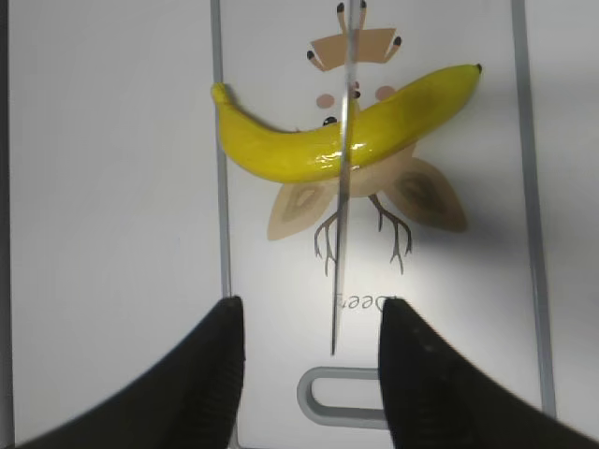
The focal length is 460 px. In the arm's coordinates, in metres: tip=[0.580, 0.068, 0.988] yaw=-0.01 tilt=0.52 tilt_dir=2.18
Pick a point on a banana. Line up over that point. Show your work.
Banana: at (279, 156)
Going straight down, the gripper lands at: (400, 275)
Error right in the picture ≈ -0.075 m
Error up in the picture ≈ 0.079 m
Picture right, in the arm's axes = (cos(yaw), sin(yaw)) = (cos(-0.01), sin(-0.01)) = (1.000, -0.010)
Picture up, in the arm's axes = (-sin(yaw), cos(yaw)) = (0.010, 1.000)
Move = error right × picture right + error up × picture up = -0.075 × (1.000, -0.010) + 0.079 × (0.010, 1.000) = (-0.074, 0.080) m
New position = tip + move = (0.580, 0.068) + (-0.074, 0.080) = (0.506, 0.148) m
Distance to move = √((-0.074)² + 0.080²) = 0.109 m
Already lined up (within 0.02 m)? 0.109 ≥ 0.02, so no
